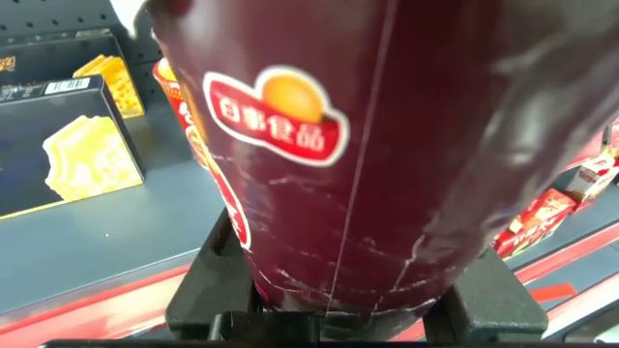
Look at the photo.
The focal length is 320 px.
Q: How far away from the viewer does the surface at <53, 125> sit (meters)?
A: 0.249 m
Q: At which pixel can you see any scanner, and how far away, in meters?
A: not in frame
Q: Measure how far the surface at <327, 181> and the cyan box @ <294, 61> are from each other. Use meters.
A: not found
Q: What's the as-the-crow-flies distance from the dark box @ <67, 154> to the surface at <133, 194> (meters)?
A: 0.065 m
